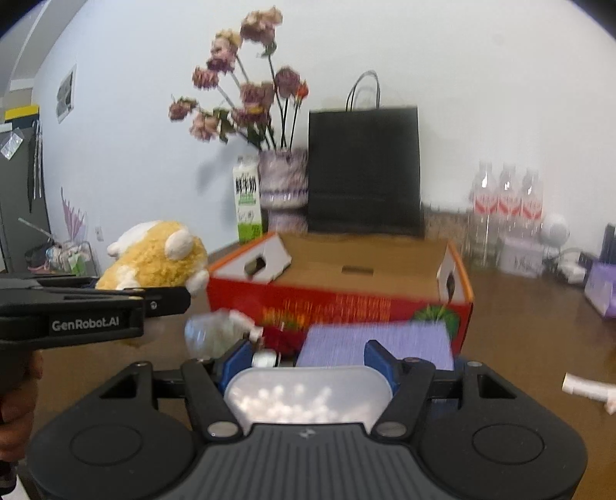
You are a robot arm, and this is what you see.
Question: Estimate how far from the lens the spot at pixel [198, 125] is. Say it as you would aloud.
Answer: Five hundred sixty-three millimetres.

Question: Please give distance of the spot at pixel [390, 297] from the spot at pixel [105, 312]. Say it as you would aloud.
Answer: Two hundred fifty-three millimetres.

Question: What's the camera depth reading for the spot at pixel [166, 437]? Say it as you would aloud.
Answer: Forty-eight millimetres.

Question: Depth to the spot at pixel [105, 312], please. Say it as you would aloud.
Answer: Ninety-eight millimetres.

